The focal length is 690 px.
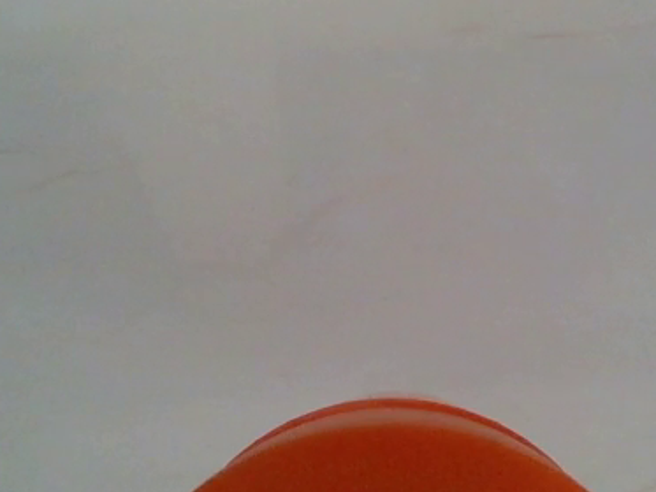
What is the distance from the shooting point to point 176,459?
250 millimetres

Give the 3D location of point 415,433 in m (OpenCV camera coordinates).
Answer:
(0.010, 0.021, 0.075)

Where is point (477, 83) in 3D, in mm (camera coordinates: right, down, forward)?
(69, -74, 317)

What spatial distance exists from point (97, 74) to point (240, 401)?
0.157 m

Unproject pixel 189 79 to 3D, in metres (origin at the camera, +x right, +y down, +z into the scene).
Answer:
(-0.060, -0.072, 0.312)

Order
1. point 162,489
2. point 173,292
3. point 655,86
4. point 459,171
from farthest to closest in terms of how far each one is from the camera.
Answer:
1. point 655,86
2. point 459,171
3. point 173,292
4. point 162,489

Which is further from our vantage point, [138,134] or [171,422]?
[138,134]

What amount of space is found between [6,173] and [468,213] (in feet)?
0.625

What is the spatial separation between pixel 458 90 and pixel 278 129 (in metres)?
0.083

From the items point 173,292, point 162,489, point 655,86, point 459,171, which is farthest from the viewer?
point 655,86

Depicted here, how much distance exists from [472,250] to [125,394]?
0.147 meters

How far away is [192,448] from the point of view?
25.1 cm

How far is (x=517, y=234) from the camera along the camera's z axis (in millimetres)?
289

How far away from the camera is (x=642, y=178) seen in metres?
0.301

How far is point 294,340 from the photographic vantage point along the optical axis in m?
0.268

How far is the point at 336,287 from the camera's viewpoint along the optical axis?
0.909ft

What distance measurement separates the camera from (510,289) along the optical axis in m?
0.279

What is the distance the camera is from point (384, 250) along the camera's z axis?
0.932 ft

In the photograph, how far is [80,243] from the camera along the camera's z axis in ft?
0.922

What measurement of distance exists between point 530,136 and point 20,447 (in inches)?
9.49

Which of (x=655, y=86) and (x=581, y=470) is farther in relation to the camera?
(x=655, y=86)

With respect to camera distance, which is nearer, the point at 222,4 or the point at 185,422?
the point at 185,422

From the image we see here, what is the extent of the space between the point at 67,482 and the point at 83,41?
188mm
